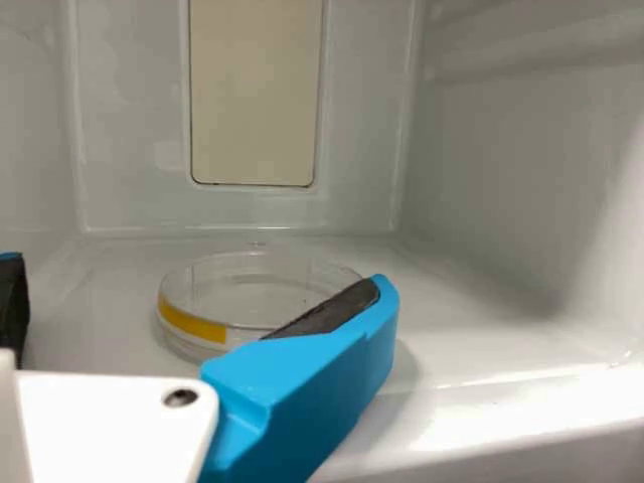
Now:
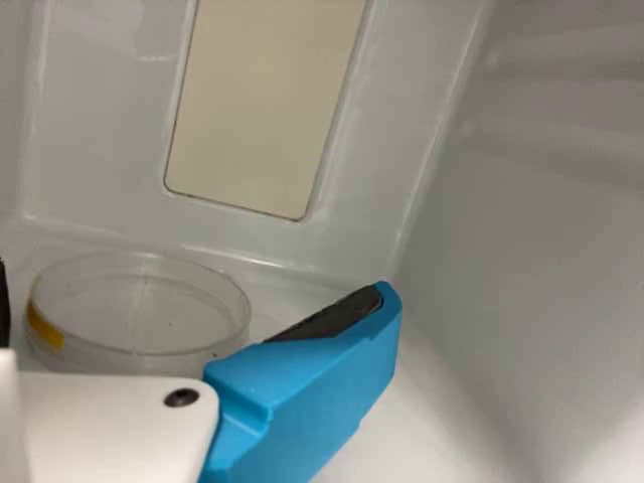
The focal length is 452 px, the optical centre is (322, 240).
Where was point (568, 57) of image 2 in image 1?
out of view
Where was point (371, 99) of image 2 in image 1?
out of view
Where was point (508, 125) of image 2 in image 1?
out of view
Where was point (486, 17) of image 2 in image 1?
out of view
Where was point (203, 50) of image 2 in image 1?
out of view
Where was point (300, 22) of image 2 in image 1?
out of view
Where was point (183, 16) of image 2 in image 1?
out of view
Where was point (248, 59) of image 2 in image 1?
out of view
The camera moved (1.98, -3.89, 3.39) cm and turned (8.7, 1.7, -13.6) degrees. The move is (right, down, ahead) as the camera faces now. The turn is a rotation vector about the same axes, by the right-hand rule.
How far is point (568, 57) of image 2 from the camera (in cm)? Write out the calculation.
In image 1: out of view, so can't triangulate
Estimated depth ≈ 22.1 cm
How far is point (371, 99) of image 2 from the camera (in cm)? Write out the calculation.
In image 1: out of view, so can't triangulate
Estimated depth ≈ 28.6 cm
